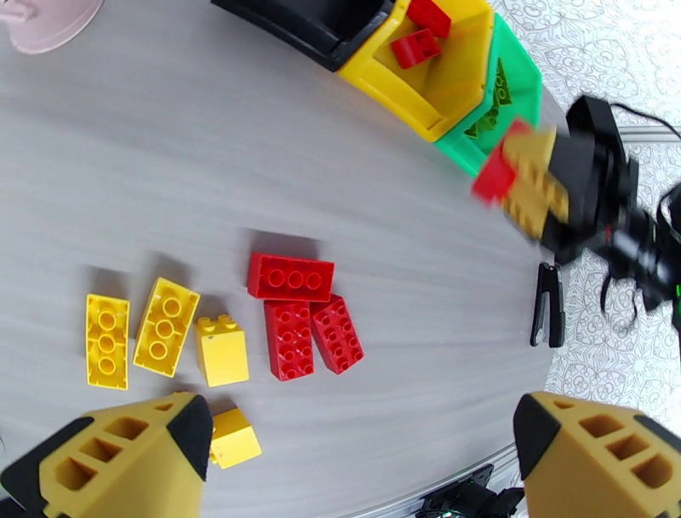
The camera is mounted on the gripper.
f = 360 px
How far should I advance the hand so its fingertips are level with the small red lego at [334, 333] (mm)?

170 mm

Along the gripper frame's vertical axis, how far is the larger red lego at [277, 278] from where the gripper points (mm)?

Down: 51 mm

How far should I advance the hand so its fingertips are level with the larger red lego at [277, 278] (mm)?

163 mm

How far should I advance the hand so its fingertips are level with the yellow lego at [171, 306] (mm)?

117 mm

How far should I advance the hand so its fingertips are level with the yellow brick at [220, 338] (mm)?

114 mm

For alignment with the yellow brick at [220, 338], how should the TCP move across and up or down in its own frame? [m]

Left: 0.089 m; down: 0.069 m

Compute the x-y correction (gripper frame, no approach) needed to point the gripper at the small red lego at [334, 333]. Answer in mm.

Left: 15 mm; down: 109 mm

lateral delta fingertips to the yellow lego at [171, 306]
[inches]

Left: 4.8 in

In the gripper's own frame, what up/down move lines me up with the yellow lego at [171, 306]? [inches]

Down: 1.8 in

